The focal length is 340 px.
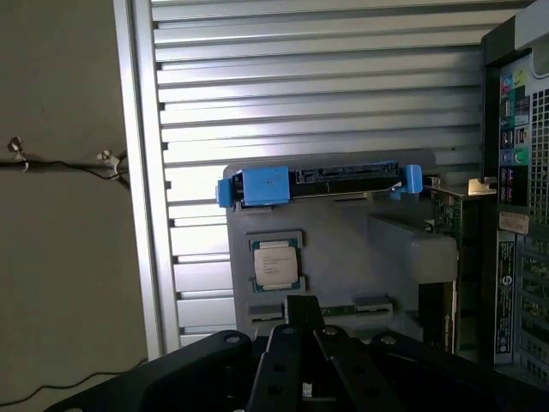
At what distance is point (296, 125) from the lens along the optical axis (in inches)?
13.42

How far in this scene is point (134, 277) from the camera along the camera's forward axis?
1168mm

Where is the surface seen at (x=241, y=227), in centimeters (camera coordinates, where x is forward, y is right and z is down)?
(34.0, -3.3, 1.8)

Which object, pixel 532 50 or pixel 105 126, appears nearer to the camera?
pixel 532 50

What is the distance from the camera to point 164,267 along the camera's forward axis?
349mm

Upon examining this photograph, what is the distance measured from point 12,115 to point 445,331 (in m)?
1.411

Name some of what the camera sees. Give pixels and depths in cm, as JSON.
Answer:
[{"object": "holder", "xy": [343, 249], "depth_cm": 34.3}, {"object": "cpu", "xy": [275, 263], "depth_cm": 32.9}]

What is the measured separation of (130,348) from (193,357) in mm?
1280

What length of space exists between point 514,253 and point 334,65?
0.258 metres

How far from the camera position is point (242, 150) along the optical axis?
0.342m

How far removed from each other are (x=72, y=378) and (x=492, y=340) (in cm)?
136.8

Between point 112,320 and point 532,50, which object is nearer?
point 532,50

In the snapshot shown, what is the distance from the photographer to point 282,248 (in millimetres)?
329

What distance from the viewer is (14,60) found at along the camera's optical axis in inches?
44.14

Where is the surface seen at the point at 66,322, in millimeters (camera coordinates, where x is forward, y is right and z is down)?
(1186, -737, 399)

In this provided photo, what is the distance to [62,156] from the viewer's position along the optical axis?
45.04 inches

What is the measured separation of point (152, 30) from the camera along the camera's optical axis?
0.326 m
